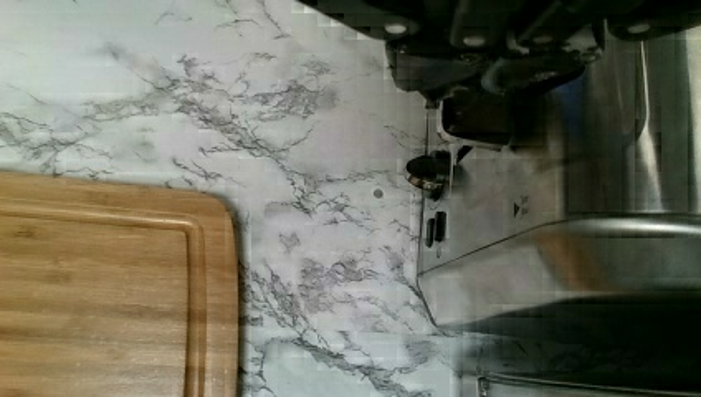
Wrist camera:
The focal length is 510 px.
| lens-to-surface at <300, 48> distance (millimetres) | 349 |
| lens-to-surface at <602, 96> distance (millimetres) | 168 |
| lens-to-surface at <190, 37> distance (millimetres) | 337 |
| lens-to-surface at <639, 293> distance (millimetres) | 157 |
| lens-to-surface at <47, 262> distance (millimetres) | 268 |
